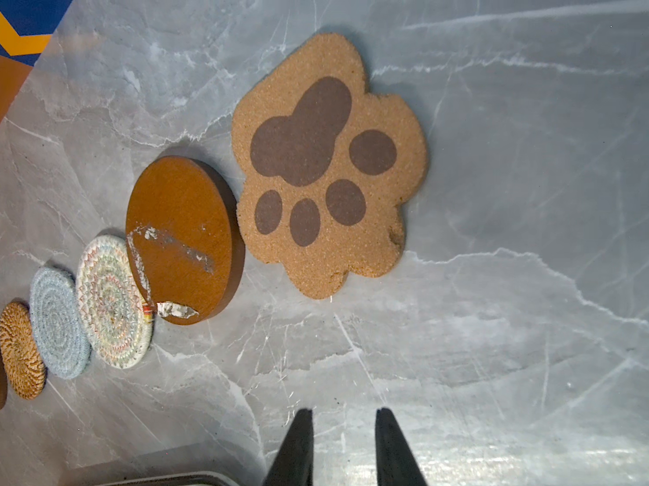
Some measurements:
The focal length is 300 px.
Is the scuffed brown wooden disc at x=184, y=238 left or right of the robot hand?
left
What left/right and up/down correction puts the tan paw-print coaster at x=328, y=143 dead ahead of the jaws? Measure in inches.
left: 0.3 / up: 2.6
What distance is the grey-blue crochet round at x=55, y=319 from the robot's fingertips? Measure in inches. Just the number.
14.0
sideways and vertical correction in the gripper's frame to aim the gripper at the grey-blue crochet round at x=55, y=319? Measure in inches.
left: 11.5 / down: 3.9
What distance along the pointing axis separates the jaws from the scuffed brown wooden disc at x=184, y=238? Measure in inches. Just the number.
4.8
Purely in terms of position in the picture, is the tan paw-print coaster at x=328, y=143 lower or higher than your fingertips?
higher
